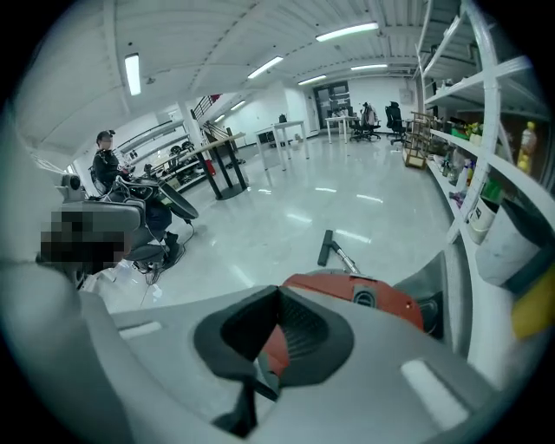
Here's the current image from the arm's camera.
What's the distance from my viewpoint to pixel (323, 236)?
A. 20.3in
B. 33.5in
B
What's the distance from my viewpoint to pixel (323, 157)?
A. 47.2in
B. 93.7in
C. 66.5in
B
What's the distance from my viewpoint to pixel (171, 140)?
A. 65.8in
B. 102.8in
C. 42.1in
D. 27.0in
B
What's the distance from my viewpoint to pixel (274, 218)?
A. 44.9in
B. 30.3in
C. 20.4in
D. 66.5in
A
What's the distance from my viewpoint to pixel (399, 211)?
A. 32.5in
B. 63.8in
A
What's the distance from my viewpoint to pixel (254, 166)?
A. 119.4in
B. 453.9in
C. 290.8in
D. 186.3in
A
